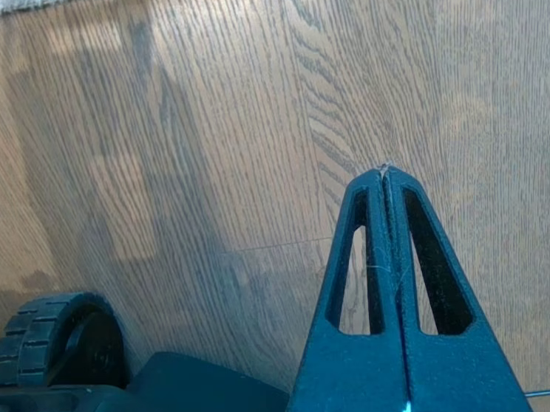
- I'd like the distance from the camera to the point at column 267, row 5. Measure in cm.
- 42.0 cm
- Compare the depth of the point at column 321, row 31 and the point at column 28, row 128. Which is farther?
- the point at column 28, row 128
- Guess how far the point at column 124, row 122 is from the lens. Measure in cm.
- 48.9 cm
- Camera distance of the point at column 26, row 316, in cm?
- 50.1 cm
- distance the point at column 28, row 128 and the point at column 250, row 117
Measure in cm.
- 22.3 cm
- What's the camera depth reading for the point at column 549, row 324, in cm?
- 49.9 cm
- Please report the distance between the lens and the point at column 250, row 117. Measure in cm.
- 46.5 cm
